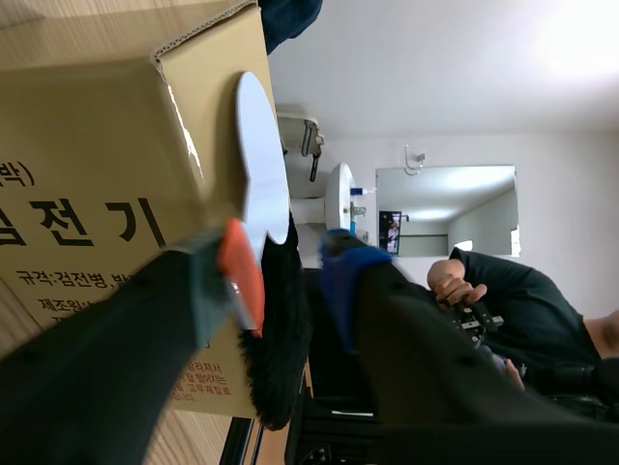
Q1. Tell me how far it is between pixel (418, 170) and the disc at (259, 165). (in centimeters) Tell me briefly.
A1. About 243cm apart.

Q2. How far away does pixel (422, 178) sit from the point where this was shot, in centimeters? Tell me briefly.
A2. Maybe 251cm.

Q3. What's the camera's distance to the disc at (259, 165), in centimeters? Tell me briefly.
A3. It's about 15cm away.

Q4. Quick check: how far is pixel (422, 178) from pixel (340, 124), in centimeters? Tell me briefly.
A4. Around 67cm.

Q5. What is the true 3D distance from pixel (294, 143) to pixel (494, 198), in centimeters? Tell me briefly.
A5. Best guess: 140cm.

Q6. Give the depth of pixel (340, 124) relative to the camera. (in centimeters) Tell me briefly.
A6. Around 229cm.

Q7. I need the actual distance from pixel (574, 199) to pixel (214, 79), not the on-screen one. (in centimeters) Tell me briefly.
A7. They're about 263cm apart.

